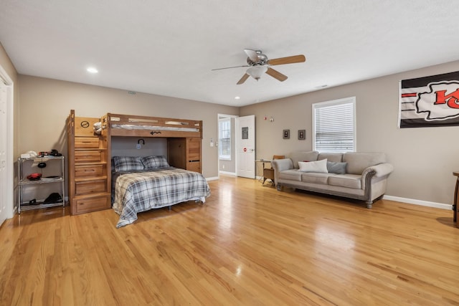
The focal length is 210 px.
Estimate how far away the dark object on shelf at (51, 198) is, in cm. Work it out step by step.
Edges: (43, 201), (62, 199)
True size: about 35.2 cm
Apparent size = sqrt((62 - 43)^2 + (201 - 199)^2) = 19 px
Distance = focal length * true size / apparent size = 210 * 35.2 / 19 = 389.1 cm
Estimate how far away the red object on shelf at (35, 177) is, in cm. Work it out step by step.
Edges: (26, 177), (41, 176)
True size: about 26.2 cm
Apparent size = sqrt((41 - 26)^2 + (177 - 176)^2) = 15 px
Distance = focal length * true size / apparent size = 210 * 26.2 / 15 = 366.8 cm
